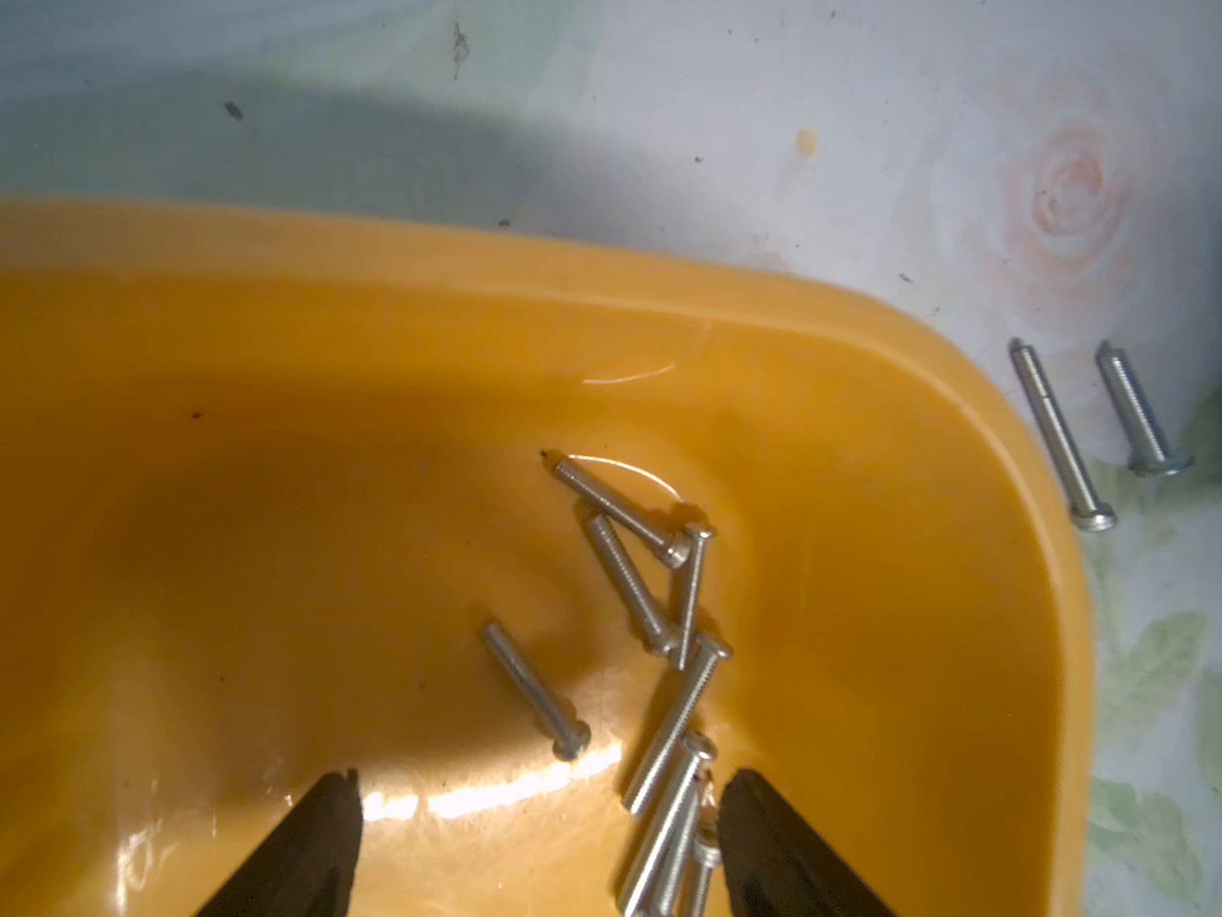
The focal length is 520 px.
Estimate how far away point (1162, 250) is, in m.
0.15
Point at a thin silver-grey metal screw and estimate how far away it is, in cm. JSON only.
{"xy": [572, 732], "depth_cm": 11.7}
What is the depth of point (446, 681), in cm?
11.3
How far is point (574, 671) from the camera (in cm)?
11.9
